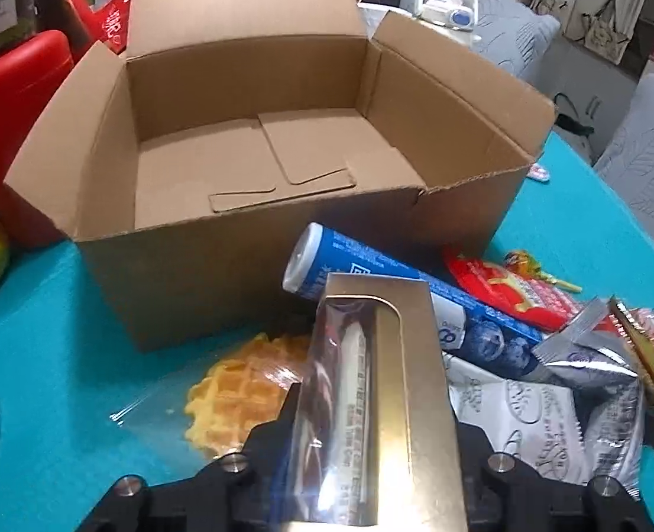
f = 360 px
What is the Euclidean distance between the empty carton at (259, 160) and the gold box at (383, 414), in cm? 25.5
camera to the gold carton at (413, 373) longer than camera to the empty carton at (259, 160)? No.
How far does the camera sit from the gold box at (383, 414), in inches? 3.1
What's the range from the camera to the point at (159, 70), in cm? 26.5
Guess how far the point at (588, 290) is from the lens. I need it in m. 0.235
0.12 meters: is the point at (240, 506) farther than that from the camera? No.
